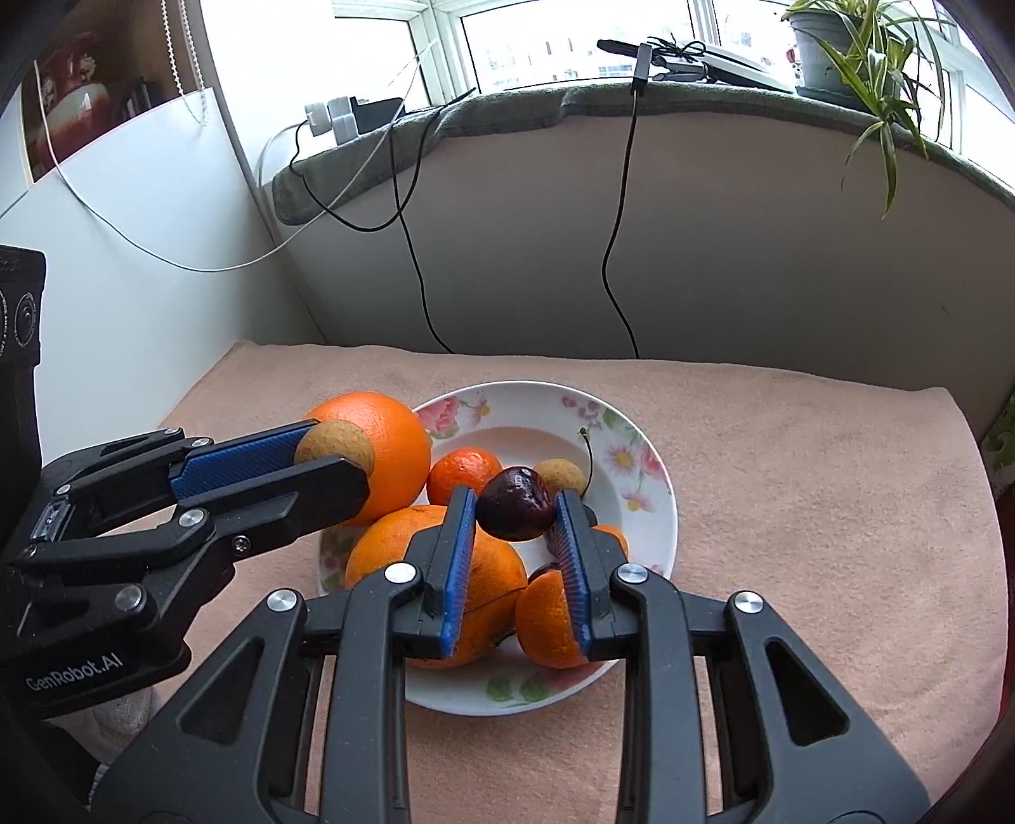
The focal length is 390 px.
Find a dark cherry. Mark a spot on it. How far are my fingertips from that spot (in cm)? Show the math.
Where the fingertips would meet: at (513, 508), depth ≈ 12.9 cm
Dark cherry: at (516, 508), depth ≈ 11.2 cm
Ahead = object depth − fingertip depth = 11.2 − 12.9 = -1.7 cm
Right of the fingertips ≈ 0.0 cm
Down from the fingertips ≈ -0.5 cm
Straight-line distance = √(ahead² + right² + down²) = √((-1.7)² + 0.0² + (-0.5)²) = 1.8 cm
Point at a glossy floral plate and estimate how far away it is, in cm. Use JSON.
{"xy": [526, 421], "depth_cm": 22.5}
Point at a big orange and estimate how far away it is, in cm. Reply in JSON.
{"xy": [392, 427], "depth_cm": 16.6}
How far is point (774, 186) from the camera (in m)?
0.249
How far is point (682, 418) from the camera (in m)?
0.227
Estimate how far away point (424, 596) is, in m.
0.074
